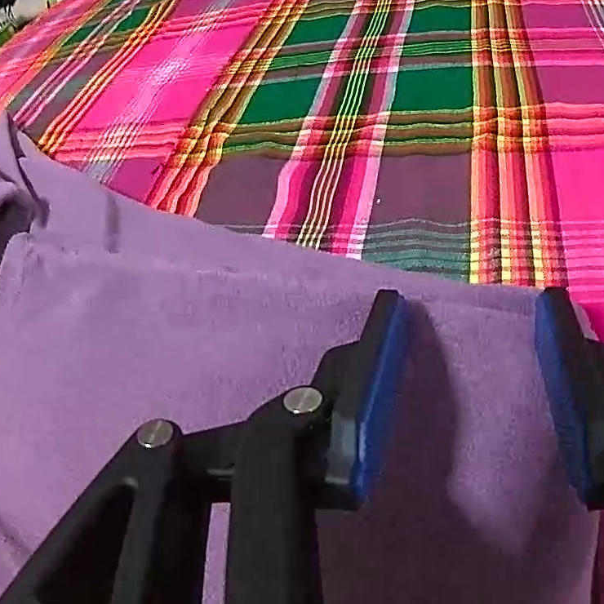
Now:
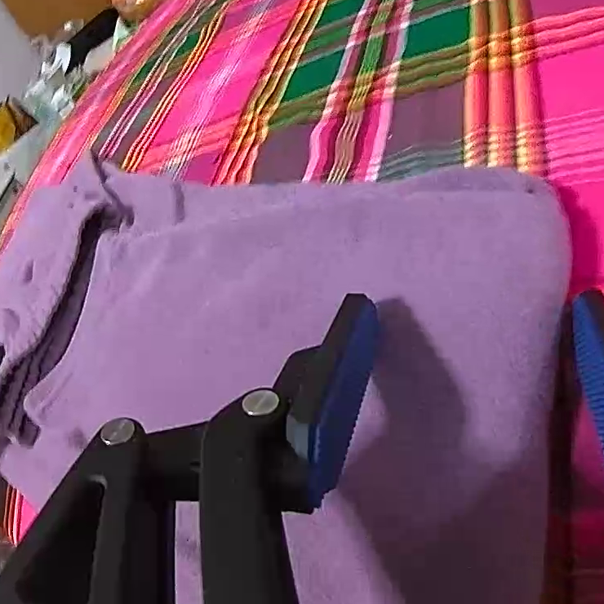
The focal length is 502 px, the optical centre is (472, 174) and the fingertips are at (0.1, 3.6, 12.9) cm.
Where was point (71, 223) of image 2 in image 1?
out of view
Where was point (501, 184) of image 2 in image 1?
[536, 308]
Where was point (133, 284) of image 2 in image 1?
[50, 315]
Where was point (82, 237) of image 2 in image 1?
out of view
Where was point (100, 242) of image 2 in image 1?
[11, 244]
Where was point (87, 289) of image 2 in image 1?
out of view
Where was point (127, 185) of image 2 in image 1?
[45, 175]
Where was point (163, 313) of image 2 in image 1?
[93, 364]
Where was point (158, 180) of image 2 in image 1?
[83, 179]
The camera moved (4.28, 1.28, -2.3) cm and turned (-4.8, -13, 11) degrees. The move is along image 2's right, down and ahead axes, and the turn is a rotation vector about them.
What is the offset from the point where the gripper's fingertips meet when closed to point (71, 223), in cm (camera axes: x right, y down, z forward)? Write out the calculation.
Same point in image 1: out of view, so can't triangulate
Depth by eye: about 22.1 cm
Right of the camera: about -23.3 cm
Down from the camera: about 2.8 cm
From the fingertips = (right, down, depth) - fingertips = (-23.3, 2.8, 22.1) - (0.1, 3.6, 12.9) = (-23.4, -0.8, 9.2) cm
If I closed now, would that point be between the fingertips? no
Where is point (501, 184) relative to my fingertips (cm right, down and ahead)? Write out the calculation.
Same point in image 1: (536, 308)
Lens distortion: small
Corrected for the turn = (536, 308) rotated by (4.8, 13, -11) degrees = (677, 244)
Disparity in x = 677 - 501 = 176 px
Pixels from centre = 677 - 472 = 205 px
Depth = (focal length * move right - pixels from centre * move ahead) / disparity = (502 * 4.28 - 205 * (-2.3)) / 176 = (2148.56 - (-471.5)) / 176 = 2620.06 / 176 = 14.9 cm
Right of the camera = (x - centre x) * depth / focal length = (501 - 472) * 14.9 / 502 = 0.9 cm
Down from the camera = (y - centre y) * depth / focal length = (184 - 174) * 14.9 / 502 = 0.3 cm
From the fingertips = (right, down, depth) - fingertips = (0.9, 0.3, 14.9) - (0.1, 3.6, 12.9) = (0.8, -3.3, 2.0) cm
If I closed now, would that point be between the fingertips? no
